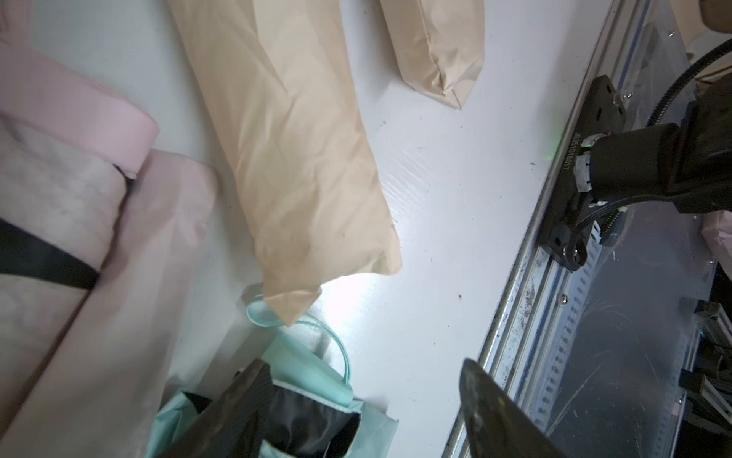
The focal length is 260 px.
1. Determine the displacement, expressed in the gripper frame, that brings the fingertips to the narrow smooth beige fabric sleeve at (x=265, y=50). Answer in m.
left by 0.039 m / up by 0.101 m / forward by 0.056 m
